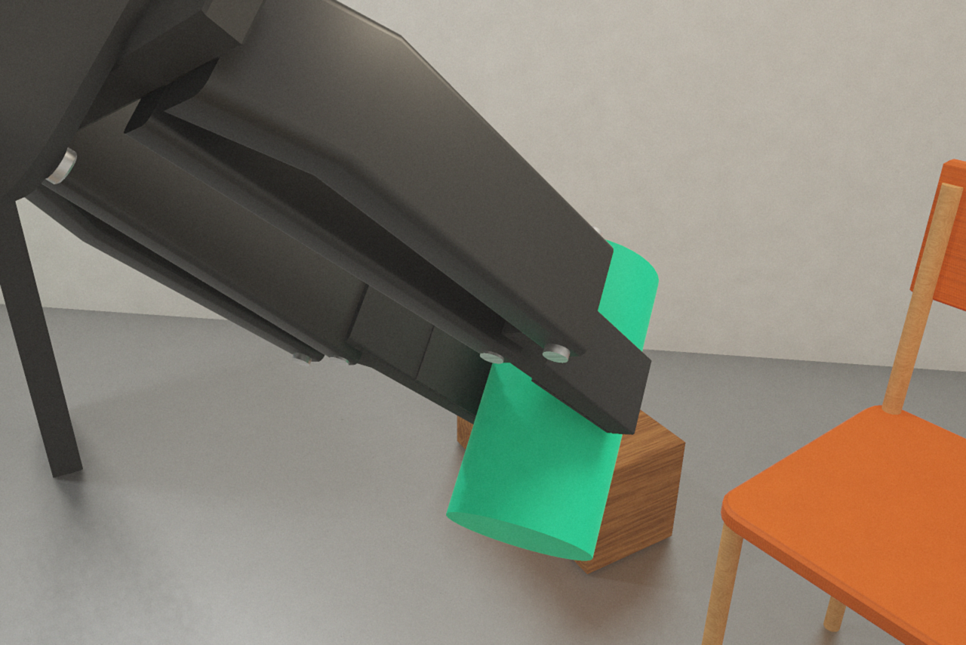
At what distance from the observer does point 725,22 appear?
6.558ft

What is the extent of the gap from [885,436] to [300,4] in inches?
51.17

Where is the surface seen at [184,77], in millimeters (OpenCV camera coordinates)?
(-39, -32, 109)

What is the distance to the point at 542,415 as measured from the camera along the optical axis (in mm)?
185

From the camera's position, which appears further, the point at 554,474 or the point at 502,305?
the point at 554,474

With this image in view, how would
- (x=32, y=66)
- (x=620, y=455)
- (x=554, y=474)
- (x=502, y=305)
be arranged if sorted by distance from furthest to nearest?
(x=620, y=455) > (x=554, y=474) > (x=502, y=305) > (x=32, y=66)

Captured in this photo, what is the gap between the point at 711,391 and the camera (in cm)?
221.5

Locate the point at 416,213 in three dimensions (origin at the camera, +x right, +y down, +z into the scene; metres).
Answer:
(-0.009, -0.015, 0.116)

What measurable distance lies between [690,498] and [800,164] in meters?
0.910

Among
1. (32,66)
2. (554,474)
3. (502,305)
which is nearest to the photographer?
(32,66)

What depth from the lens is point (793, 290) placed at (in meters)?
2.280

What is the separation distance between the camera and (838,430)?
1.245 m

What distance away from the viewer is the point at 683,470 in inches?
75.15

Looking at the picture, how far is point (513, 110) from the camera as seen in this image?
215.7 centimetres

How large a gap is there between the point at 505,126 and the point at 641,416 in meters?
0.896

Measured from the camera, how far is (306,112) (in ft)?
0.348

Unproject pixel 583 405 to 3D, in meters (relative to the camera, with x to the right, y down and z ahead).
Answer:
(0.021, 0.018, 0.176)

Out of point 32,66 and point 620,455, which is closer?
point 32,66

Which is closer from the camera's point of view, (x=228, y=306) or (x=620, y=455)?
(x=228, y=306)

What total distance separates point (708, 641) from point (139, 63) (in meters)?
1.237

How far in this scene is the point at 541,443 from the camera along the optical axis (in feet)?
0.600

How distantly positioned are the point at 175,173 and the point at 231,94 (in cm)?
5.7

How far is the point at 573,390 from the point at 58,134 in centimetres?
10.3
